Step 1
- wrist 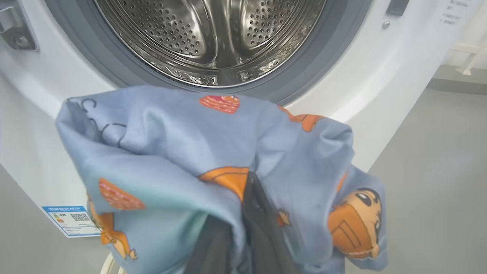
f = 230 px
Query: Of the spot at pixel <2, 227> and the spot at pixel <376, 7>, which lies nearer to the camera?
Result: spot at pixel <376, 7>
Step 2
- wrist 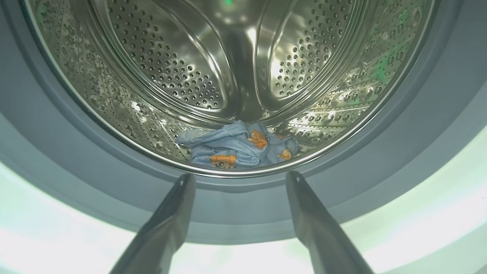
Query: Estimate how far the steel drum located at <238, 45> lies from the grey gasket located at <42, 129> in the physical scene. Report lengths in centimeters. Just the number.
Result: 33.8
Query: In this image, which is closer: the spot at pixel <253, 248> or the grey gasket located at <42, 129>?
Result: grey gasket located at <42, 129>
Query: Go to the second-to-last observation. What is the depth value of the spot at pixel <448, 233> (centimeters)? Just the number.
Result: 56.3
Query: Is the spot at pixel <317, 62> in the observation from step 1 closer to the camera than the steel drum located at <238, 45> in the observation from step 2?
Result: yes
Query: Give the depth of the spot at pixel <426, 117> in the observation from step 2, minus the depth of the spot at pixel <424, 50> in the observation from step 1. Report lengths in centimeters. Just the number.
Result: -11.3
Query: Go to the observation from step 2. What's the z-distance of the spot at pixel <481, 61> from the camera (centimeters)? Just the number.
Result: 12.8
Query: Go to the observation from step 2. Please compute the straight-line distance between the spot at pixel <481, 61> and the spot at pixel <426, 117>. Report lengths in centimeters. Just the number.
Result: 4.6
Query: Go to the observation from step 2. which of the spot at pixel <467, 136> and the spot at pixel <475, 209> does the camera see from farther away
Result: spot at pixel <475, 209>
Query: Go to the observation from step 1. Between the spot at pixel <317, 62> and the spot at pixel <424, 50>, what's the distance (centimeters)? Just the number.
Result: 13.1
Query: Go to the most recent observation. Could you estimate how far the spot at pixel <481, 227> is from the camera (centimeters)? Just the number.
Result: 19.0
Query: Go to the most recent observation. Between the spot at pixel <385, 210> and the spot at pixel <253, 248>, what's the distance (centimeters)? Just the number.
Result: 12.2
